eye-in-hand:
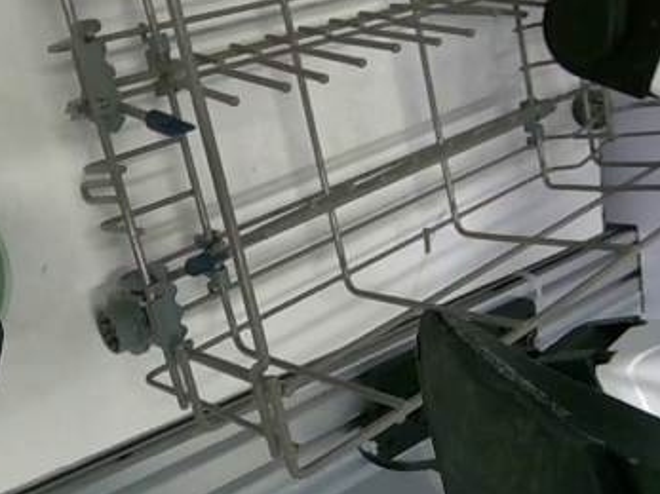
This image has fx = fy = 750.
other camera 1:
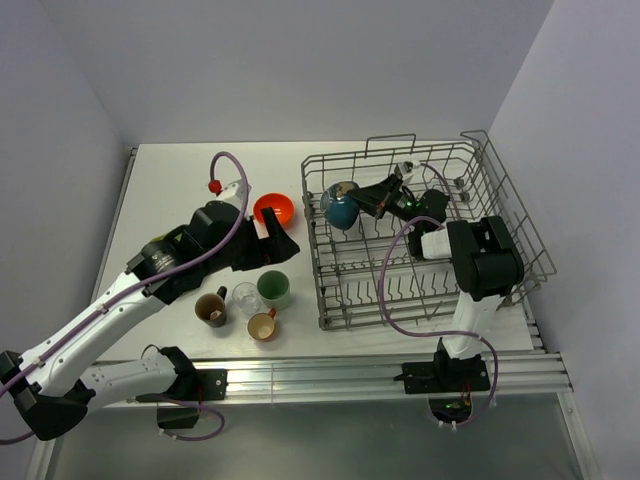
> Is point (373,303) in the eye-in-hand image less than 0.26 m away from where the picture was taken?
no
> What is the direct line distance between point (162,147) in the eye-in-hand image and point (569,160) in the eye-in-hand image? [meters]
0.42
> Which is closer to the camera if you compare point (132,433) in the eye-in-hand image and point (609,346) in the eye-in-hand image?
point (132,433) in the eye-in-hand image
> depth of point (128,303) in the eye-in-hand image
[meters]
0.37
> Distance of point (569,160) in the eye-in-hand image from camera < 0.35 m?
no
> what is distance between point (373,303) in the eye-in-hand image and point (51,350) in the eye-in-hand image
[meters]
0.24
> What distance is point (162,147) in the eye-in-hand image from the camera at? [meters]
0.42
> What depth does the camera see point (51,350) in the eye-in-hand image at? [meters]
0.39
